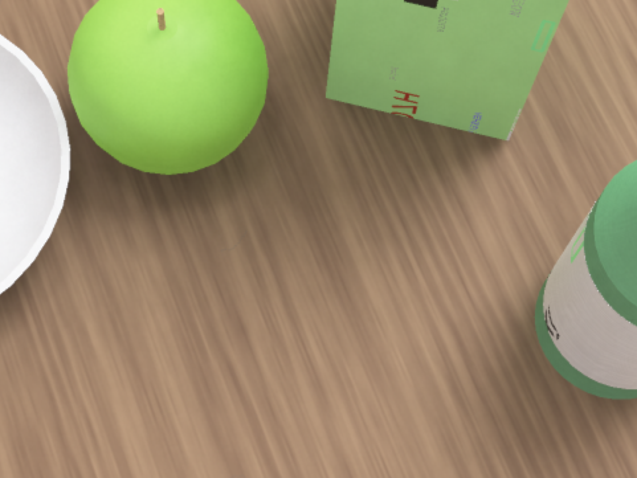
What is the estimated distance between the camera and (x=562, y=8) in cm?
40.1

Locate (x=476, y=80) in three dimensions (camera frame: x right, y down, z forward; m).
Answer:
(0.056, -0.056, 0.453)

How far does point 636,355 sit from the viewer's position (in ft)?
1.33

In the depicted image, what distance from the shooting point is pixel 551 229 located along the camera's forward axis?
477 mm

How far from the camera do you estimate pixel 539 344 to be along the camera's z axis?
0.46 metres

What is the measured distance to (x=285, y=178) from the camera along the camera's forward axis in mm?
480

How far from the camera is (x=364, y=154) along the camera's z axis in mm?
485

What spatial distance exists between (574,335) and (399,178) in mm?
96

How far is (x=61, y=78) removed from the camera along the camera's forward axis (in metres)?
0.49

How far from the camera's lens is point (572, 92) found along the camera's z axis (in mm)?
499

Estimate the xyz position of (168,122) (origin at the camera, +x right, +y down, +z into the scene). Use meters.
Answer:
(-0.050, -0.039, 0.427)

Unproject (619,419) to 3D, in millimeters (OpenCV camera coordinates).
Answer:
(106, 64, 452)

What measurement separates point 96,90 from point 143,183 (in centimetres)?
5.6

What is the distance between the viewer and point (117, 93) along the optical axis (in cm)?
42.6
